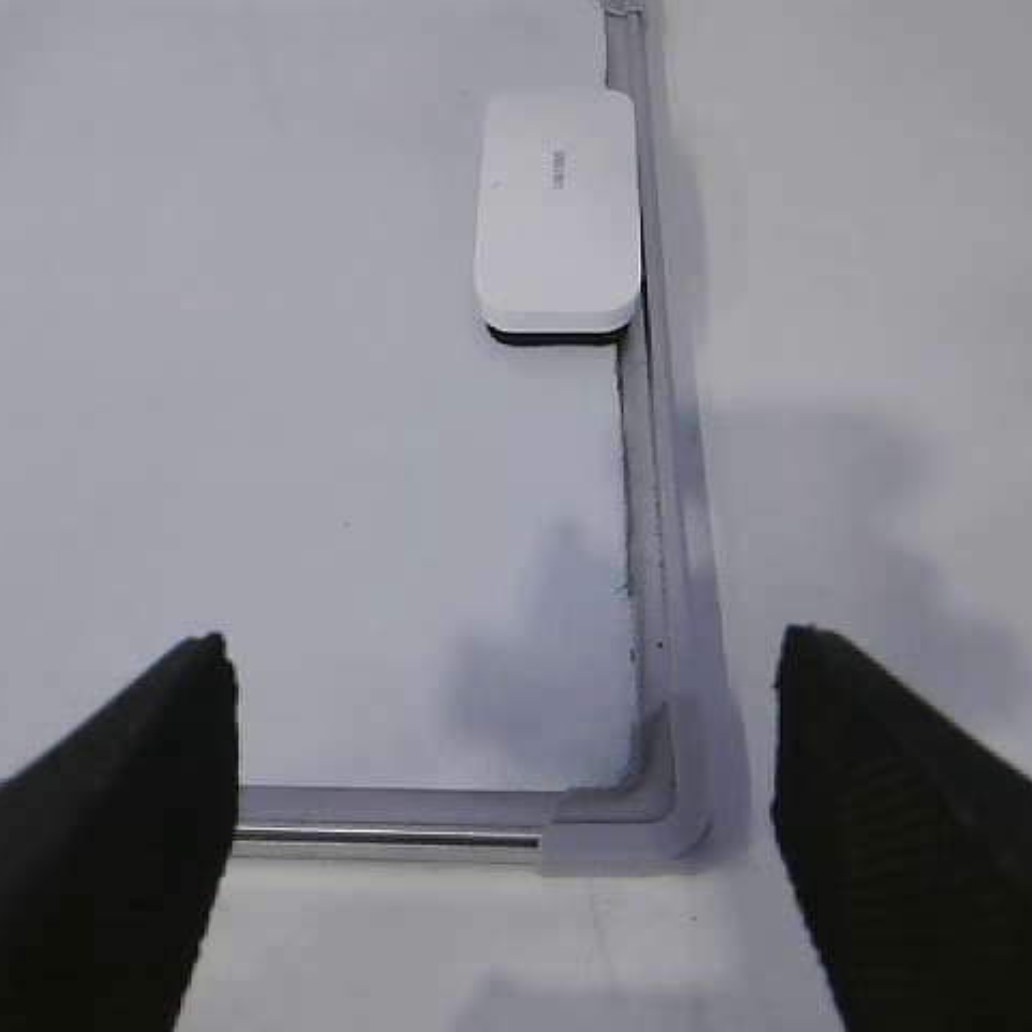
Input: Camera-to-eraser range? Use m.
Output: 0.402
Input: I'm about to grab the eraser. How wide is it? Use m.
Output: 0.061
